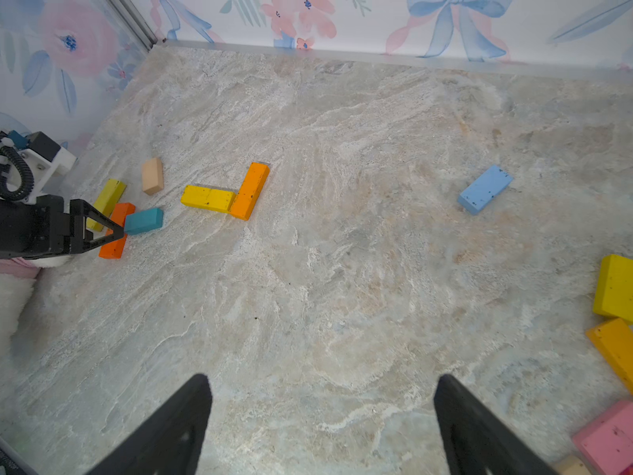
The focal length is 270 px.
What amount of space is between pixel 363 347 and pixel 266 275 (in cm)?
15.6

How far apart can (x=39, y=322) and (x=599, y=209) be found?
79.9cm

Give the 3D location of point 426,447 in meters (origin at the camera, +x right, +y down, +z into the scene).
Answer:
(0.113, 0.201, 0.269)

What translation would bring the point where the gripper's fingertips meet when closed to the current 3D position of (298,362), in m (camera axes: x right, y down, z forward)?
(-0.026, 0.091, 0.229)

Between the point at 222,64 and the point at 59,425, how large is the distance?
24.26 inches

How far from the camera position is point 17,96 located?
0.51 meters

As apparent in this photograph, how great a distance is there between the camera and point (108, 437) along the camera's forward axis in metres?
0.34

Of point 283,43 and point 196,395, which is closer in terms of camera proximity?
point 196,395

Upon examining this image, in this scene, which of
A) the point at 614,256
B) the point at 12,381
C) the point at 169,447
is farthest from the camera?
the point at 12,381

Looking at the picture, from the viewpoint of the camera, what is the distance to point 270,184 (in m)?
0.42

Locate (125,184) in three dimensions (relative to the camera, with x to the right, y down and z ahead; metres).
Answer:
(-0.343, -0.089, 0.490)

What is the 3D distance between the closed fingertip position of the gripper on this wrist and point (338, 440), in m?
0.25

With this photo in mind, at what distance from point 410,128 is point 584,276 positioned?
10.88 inches

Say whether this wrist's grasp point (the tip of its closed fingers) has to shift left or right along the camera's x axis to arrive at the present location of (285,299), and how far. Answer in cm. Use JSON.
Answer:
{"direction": "left", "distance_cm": 4.4}

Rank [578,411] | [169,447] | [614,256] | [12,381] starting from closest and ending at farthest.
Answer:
[169,447] < [578,411] < [614,256] < [12,381]

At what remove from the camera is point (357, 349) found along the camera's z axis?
315 millimetres

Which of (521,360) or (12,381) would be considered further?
(12,381)

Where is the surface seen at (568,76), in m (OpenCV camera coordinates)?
(0.366, -0.218, 0.373)

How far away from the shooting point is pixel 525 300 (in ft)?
0.96

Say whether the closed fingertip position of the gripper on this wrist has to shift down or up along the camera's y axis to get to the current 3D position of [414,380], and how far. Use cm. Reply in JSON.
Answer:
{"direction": "down", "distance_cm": 9.7}

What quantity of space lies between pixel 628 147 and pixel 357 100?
36.4 cm

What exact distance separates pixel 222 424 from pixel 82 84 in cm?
70.4

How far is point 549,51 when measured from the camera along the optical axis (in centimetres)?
37.8

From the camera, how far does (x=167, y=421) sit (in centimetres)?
7.3

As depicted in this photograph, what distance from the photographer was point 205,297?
381 mm

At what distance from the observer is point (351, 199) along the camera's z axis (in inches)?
15.13

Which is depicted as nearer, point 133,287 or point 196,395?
point 196,395
